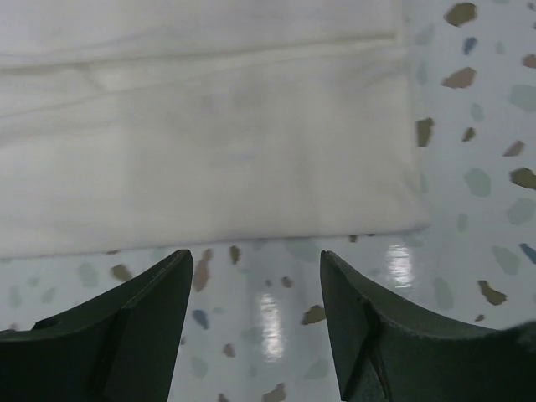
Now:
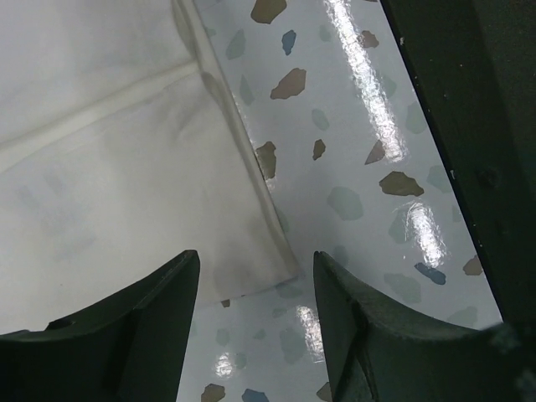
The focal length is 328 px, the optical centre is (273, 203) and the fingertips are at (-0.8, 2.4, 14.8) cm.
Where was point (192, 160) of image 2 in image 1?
[364, 114]
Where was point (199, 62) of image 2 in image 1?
[394, 39]
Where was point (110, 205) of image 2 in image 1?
[280, 132]
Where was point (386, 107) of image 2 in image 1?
[531, 117]
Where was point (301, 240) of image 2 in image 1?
[434, 201]
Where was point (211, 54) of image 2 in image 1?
[403, 36]
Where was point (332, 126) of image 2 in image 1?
[484, 119]
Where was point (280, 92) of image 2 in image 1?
[450, 82]
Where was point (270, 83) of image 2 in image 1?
[443, 72]
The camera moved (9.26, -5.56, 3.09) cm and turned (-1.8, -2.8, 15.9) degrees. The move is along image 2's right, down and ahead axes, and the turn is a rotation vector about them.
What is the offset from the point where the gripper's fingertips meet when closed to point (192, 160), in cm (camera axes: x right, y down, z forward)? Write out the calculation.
Same point in image 1: (364, 114)
Lens distortion: small
With the camera's turn undone = (364, 114) rotated by (1.8, 2.8, -15.9) degrees = (352, 77)
Shift in x = 352 - 192 = 160 px
Pixels from centre = 352 - 273 = 79 px
Depth = (focal length × move right - pixels from centre × move ahead) / shift = (328 × 9.26 - 79 × 3.09) / 160 = (3037.28 - 244.11) / 160 = 2793.17 / 160 = 17.5 cm
Right of the camera = (x - centre x) × depth / focal length = (192 - 273) × 17.5 / 328 = -4.3 cm
Down from the camera = (y - centre y) × depth / focal length = (160 - 203) × 17.5 / 328 = -2.3 cm
From the fingertips = (right, down, depth) - fingertips = (-4.3, -2.3, 17.5) - (-0.8, 2.4, 14.8) = (-3.5, -4.7, 2.7) cm
Is that point where the fingertips would close? no
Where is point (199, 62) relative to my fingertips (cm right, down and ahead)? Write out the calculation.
Same point in image 1: (394, 39)
Lens distortion: small
With the camera's turn undone = (394, 39) rotated by (1.8, 2.8, -15.9) degrees = (362, -7)
Shift in x = 362 - 199 = 163 px
Pixels from centre = 362 - 273 = 89 px
Depth = (focal length × move right - pixels from centre × move ahead) / shift = (328 × 9.26 - 89 × 3.09) / 163 = (3037.28 - 275.01) / 163 = 2762.27 / 163 = 16.9 cm
Right of the camera = (x - centre x) × depth / focal length = (199 - 273) × 16.9 / 328 = -3.8 cm
Down from the camera = (y - centre y) × depth / focal length = (62 - 203) × 16.9 / 328 = -7.3 cm
From the fingertips = (right, down, depth) - fingertips = (-3.8, -7.3, 16.9) - (-0.8, 2.4, 14.8) = (-3.0, -9.7, 2.1) cm
Is that point where the fingertips would close? no
